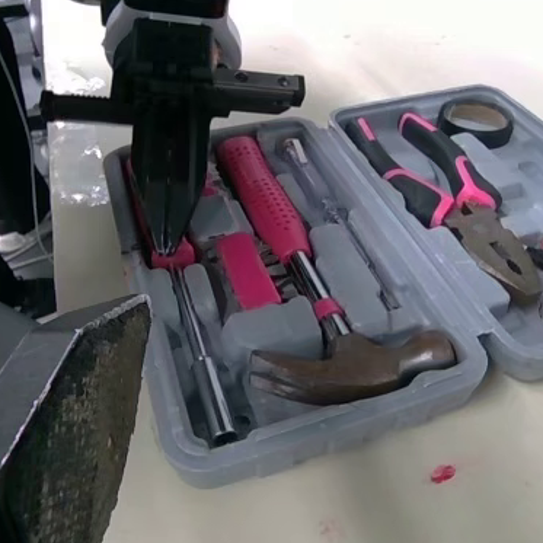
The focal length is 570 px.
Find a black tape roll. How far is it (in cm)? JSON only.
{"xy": [488, 121], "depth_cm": 33.2}
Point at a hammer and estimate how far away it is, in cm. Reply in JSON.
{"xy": [361, 369], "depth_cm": 20.8}
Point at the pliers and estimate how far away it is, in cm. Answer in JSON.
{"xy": [465, 208], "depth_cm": 27.7}
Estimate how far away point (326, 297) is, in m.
0.23
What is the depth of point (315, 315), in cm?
23.0
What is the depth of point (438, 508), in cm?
18.9
